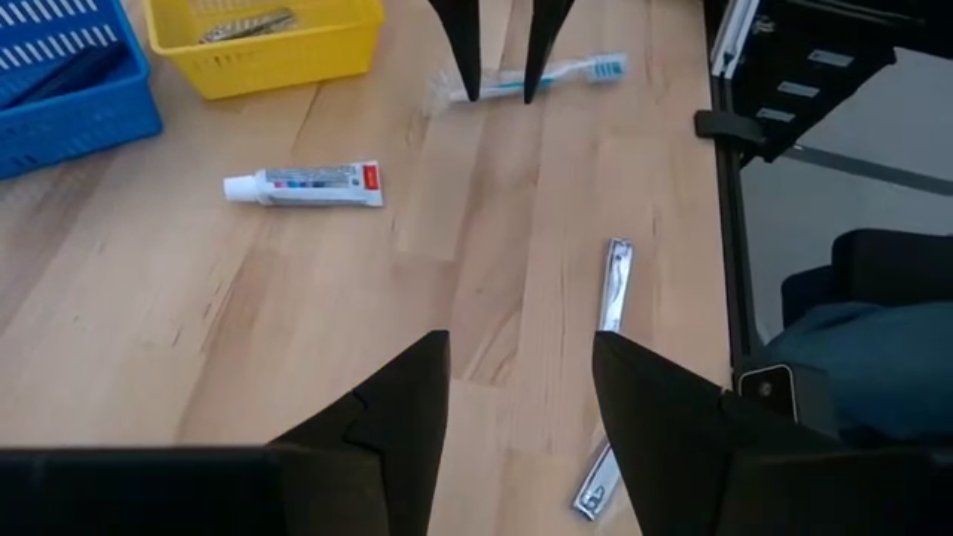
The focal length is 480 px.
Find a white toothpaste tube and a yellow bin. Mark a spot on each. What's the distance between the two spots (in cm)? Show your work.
White toothpaste tube: at (343, 185), depth ≈ 33.2 cm
Yellow bin: at (322, 51), depth ≈ 35.2 cm
Gap in the image plane ≈ 10.4 cm
Depth gap = 35.2 − 33.2 = 2.0 cm
Total distance = √(gap in the image plane² + depth gap²) = √(10.4² + 2.0²) = 10.6 cm
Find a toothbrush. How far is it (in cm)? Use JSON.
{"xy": [603, 69], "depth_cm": 41.2}
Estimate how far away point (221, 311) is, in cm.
29.7
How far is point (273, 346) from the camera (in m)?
0.292
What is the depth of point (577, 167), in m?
0.381
